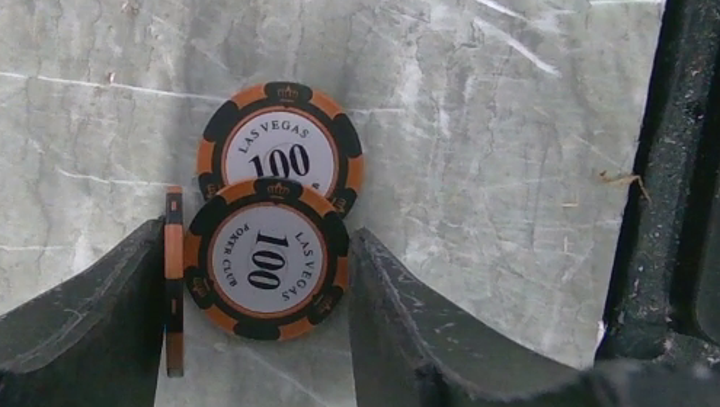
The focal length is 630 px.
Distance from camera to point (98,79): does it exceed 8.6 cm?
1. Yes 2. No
1
